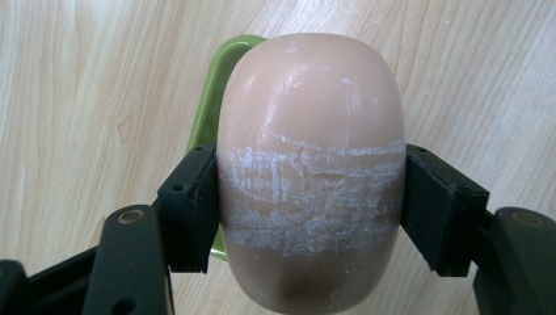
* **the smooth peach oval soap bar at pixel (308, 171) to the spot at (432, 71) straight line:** 5.6 inches
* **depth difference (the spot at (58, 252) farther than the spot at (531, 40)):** 3.0 inches
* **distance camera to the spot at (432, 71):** 6.8 inches
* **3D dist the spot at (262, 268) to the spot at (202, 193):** 1.1 inches
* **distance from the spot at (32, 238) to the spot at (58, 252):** 1.0 inches
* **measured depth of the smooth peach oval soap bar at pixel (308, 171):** 2.8 inches
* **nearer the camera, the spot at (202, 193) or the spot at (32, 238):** the spot at (202, 193)
